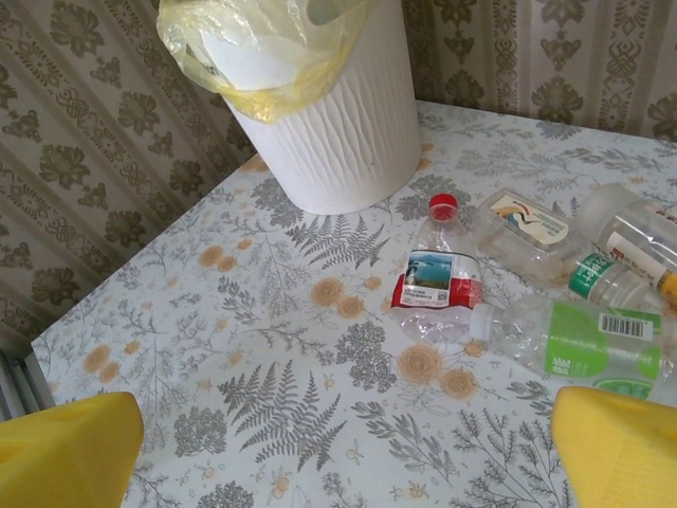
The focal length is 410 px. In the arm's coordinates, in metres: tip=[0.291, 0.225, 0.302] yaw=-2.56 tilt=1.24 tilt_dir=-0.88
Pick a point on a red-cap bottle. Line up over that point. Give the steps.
Red-cap bottle: pixel (435, 282)
Spot straight below the gripper: below the image
Gap right in the image: about 0.021 m
Gap up in the image: about 0.230 m
Image right, in the arm's axes = (cos(yaw), sin(yaw)) = (cos(-2.56), sin(-2.56)) = (-0.836, -0.549)
Image up, in the arm's axes = (-sin(yaw), cos(yaw)) = (0.549, -0.836)
Move = gap right * image right + gap up * image up = 0.021 * (-0.836, -0.549) + 0.230 * (0.549, -0.836) = (0.109, -0.204) m
New position = tip + move = (0.291, 0.225) + (0.109, -0.204) = (0.400, 0.021) m
Distance to move = sqrt(0.109^2 + (-0.204)^2) = 0.231 m
Already lined up (within 0.02 m)? 0.231 >= 0.02, so no
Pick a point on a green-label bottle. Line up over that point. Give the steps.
Green-label bottle: pixel (571, 339)
Spot straight below the gripper: below the image
Gap right in the image: about 0.112 m
Gap up in the image: about 0.132 m
Image right, in the arm's axes = (cos(yaw), sin(yaw)) = (cos(-2.56), sin(-2.56)) = (-0.836, -0.549)
Image up, in the arm's axes = (-sin(yaw), cos(yaw)) = (0.549, -0.836)
Move = gap right * image right + gap up * image up = 0.112 * (-0.836, -0.549) + 0.132 * (0.549, -0.836) = (-0.021, -0.172) m
New position = tip + move = (0.291, 0.225) + (-0.021, -0.172) = (0.270, 0.053) m
Distance to move = sqrt((-0.021)^2 + (-0.172)^2) = 0.173 m
Already lined up (within 0.02 m)? 0.173 >= 0.02, so no
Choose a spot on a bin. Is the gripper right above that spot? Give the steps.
Bin: pixel (329, 138)
Spot straight below the gripper: below the image
Gap right in the image: about -0.058 m
Gap up in the image: about 0.390 m
Image right, in the arm's axes = (cos(yaw), sin(yaw)) = (cos(-2.56), sin(-2.56)) = (-0.836, -0.549)
Image up, in the arm's axes = (-sin(yaw), cos(yaw)) = (0.549, -0.836)
Move = gap right * image right + gap up * image up = -0.058 * (-0.836, -0.549) + 0.390 * (0.549, -0.836) = (0.263, -0.294) m
New position = tip + move = (0.291, 0.225) + (0.263, -0.294) = (0.554, -0.069) m
Distance to move = sqrt(0.263^2 + (-0.294)^2) = 0.394 m
Lined up (within 0.02 m)? 0.394 >= 0.02, so no
